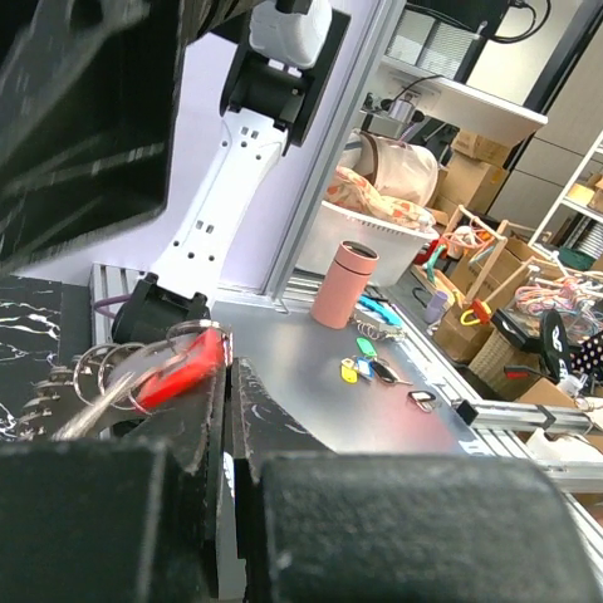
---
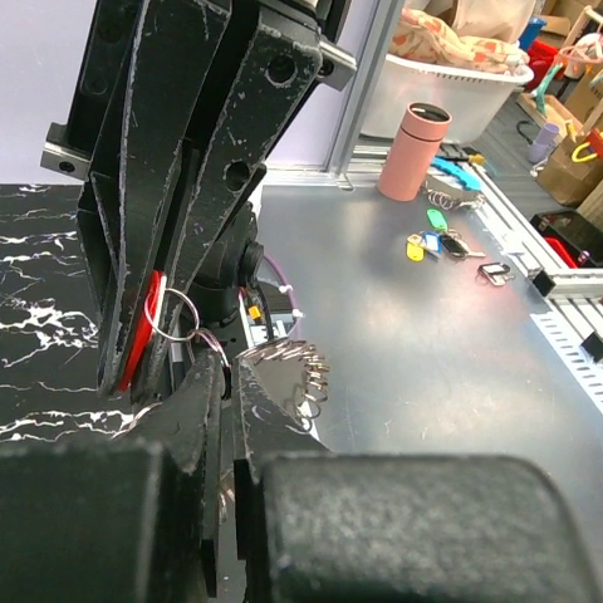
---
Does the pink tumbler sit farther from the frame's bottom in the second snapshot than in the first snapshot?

yes

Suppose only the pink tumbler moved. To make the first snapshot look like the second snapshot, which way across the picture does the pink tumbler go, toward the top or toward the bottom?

toward the top

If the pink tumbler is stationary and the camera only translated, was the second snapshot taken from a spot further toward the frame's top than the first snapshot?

no

